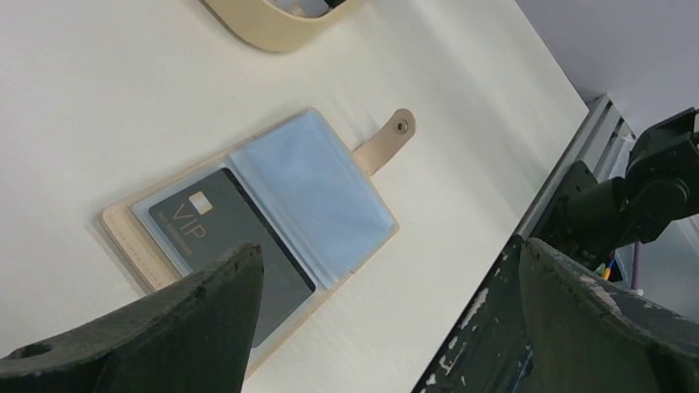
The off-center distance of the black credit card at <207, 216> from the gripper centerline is 9 centimeters left.
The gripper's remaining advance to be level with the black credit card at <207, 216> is 7 centimeters.
